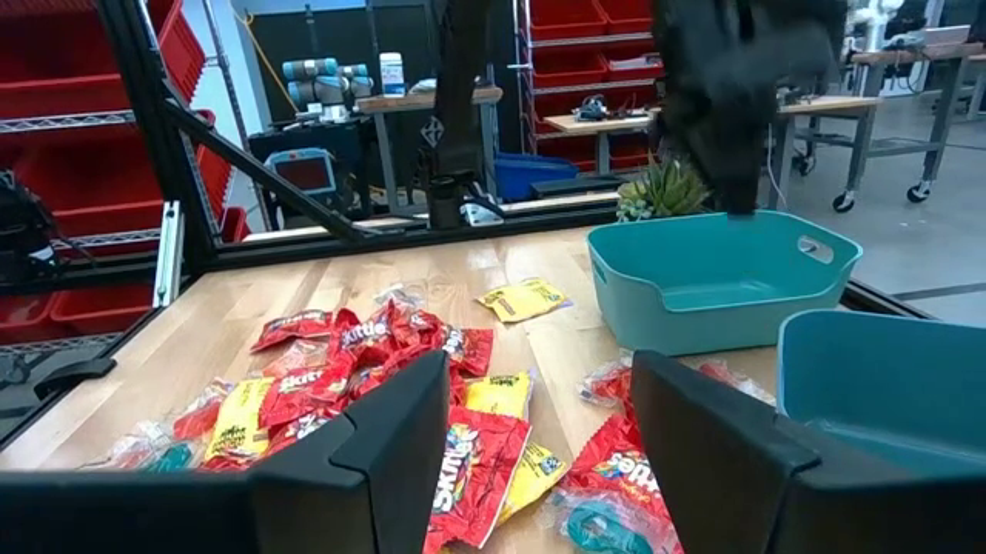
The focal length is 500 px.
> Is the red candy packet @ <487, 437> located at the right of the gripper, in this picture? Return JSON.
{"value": false}
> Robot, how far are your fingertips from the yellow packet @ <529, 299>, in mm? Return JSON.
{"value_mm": 424}
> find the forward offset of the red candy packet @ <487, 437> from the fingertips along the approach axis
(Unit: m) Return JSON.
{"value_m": 0.157}
